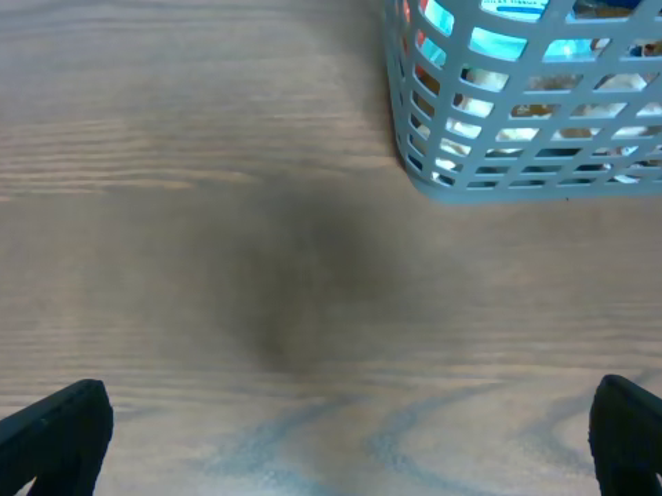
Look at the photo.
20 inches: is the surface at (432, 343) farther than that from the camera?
no
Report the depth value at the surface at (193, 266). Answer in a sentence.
From the lens, the surface at (193, 266) is about 14.2 inches away.
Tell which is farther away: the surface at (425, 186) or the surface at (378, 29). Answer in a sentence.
Comparing the surface at (378, 29) and the surface at (425, 186), the more distant object is the surface at (378, 29).
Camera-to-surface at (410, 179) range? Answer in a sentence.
The surface at (410, 179) sits 15.4 inches from the camera.
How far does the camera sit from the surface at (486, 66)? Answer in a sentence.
The distance between the camera and the surface at (486, 66) comes out to 8.3 inches.
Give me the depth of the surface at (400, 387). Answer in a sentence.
In camera coordinates, the surface at (400, 387) has a depth of 12.8 inches.
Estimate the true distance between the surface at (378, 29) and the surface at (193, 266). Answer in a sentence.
In the real scene, the surface at (378, 29) and the surface at (193, 266) are separated by 12.1 inches, point to point.
